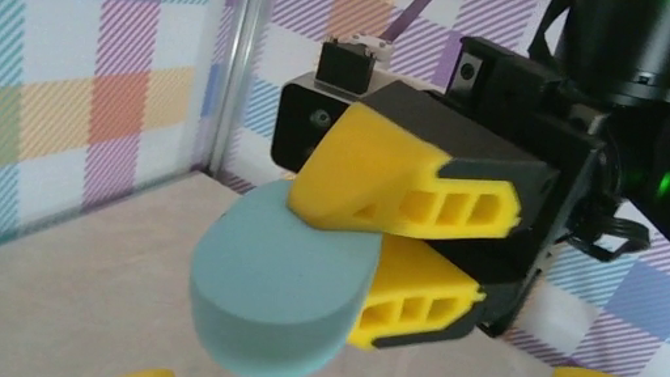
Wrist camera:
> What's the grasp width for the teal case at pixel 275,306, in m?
0.041
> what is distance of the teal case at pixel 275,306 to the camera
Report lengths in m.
0.108
